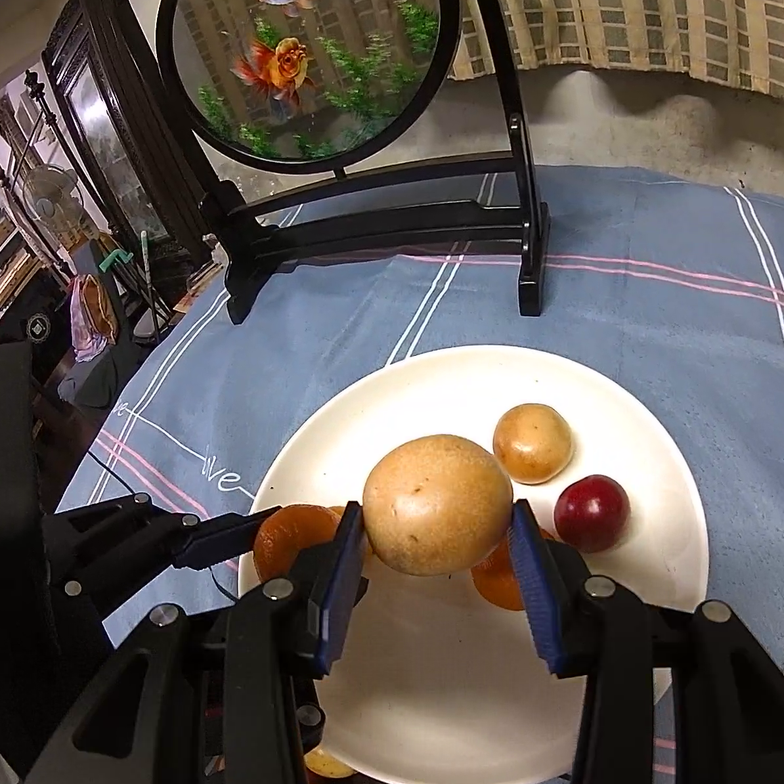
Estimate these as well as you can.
Q1. If a card slides sideways across the lens and the tan round fruit at x=436, y=497 is still visible after the small red fruit at x=593, y=509 is hidden, which side did the card come from, left or right?
A1. right

Q2. If I tell someone to run a cable straight from the camera to one object, which needs less cable, the tan round fruit at x=436, y=497 or the small red fruit at x=593, y=509?
A2. the tan round fruit

Q3. If the small red fruit at x=593, y=509 and the tan round fruit at x=436, y=497 swapped places, would the small red fruit at x=593, y=509 look smaller to the camera afterward?
A3. no

Q4. Which half of the frame is the worse place to drop a tool that must not touch the part of the black stand at x=257, y=248, left or right?
A4. left

Q5. An instruction says 'move ___ from the tan round fruit at x=436, y=497 to reach the small red fruit at x=593, y=509' in the camera's view. Which word would make it wrong, left or right?
A5. left

